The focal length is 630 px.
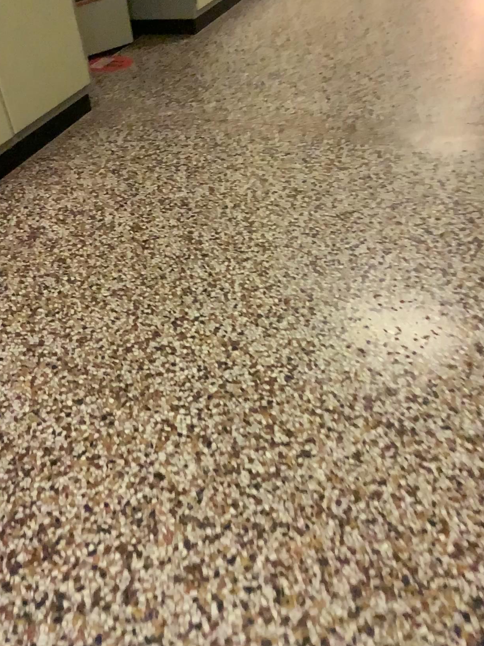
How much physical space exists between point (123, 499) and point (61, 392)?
402 mm

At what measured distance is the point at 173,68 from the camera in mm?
3720

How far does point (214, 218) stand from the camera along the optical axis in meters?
2.31

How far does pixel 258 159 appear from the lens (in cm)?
267

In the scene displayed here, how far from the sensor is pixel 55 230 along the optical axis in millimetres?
2319

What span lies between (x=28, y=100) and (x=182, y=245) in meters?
1.09

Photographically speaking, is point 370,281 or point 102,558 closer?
point 102,558

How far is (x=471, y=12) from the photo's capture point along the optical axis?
4230mm

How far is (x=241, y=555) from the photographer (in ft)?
4.13

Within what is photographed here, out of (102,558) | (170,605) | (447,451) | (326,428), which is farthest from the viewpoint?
(326,428)

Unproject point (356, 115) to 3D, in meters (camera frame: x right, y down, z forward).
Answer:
(0.54, -0.99, 2.98)

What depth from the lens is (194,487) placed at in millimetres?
1399

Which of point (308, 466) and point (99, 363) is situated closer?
point (308, 466)

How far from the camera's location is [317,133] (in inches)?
112

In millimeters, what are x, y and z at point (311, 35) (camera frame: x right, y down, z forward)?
(452, -1850, 4042)

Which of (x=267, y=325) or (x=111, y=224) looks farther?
(x=111, y=224)

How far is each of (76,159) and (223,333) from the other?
4.66 ft

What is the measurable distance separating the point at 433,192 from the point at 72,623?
6.17 feet

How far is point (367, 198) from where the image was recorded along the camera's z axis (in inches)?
92.3

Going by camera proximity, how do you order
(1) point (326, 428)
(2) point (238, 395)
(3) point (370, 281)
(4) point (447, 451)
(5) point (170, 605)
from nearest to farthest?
(5) point (170, 605)
(4) point (447, 451)
(1) point (326, 428)
(2) point (238, 395)
(3) point (370, 281)

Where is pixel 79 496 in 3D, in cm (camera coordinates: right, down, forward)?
(-36, 39, 140)

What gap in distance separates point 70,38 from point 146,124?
50 cm

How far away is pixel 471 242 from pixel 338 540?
1.20 metres
